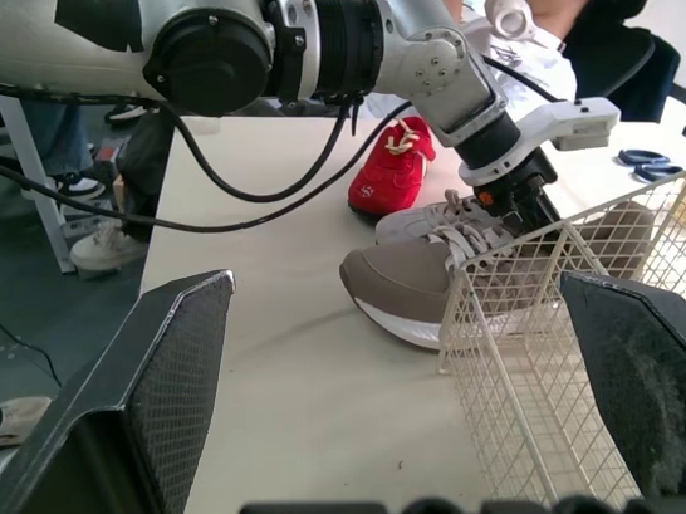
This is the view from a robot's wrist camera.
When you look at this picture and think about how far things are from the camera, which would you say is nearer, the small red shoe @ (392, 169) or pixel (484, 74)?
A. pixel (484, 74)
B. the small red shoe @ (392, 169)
A
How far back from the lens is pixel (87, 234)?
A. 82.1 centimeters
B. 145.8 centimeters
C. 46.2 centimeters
B
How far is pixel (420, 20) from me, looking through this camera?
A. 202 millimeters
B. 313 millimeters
B
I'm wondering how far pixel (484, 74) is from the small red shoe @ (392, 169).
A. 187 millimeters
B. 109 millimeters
A
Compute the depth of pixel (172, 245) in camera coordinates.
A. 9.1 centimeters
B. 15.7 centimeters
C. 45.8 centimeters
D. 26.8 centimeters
C
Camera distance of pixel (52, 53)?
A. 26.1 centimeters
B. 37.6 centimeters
A
